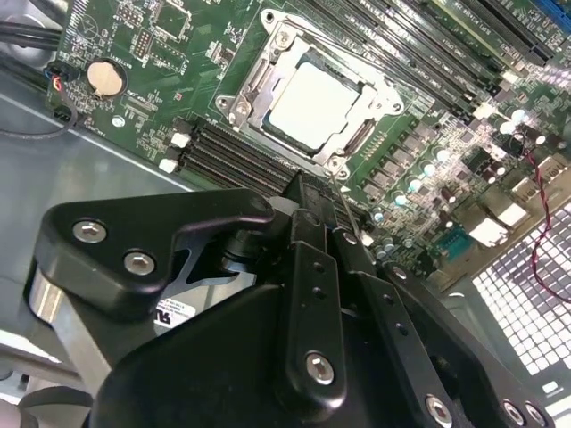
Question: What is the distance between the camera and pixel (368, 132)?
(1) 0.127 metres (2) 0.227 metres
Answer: (2) 0.227 metres

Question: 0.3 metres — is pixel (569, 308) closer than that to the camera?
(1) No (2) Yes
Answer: (2) Yes

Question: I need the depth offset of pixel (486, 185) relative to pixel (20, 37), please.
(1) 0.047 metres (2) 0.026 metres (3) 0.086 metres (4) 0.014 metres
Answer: (1) 0.047 metres

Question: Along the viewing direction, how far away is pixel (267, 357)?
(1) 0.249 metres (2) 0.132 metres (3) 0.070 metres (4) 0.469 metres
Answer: (3) 0.070 metres

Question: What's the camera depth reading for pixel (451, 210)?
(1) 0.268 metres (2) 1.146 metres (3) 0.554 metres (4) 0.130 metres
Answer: (1) 0.268 metres

